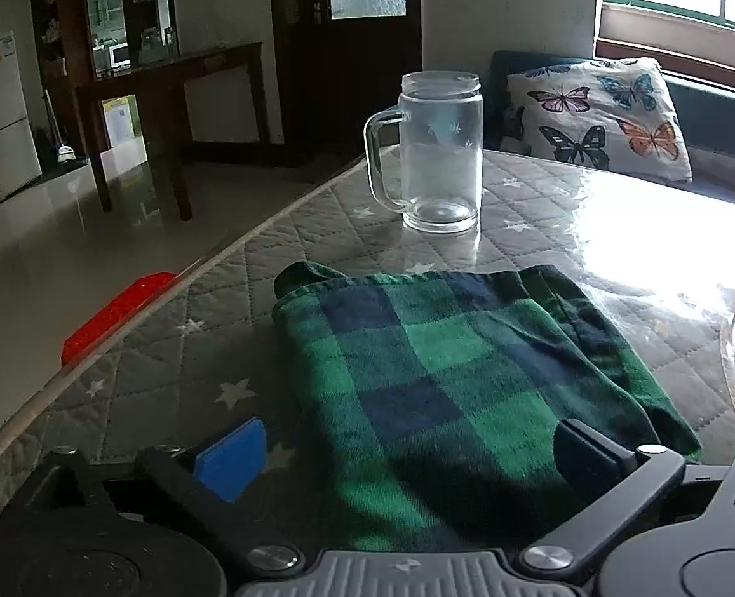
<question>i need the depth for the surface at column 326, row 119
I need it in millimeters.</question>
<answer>2650</answer>
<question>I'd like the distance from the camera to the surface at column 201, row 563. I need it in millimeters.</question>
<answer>56</answer>
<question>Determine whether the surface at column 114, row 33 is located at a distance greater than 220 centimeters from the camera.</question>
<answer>Yes.</answer>
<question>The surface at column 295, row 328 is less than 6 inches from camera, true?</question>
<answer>No.</answer>
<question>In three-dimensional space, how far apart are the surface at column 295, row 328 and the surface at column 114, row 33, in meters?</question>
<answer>4.937</answer>
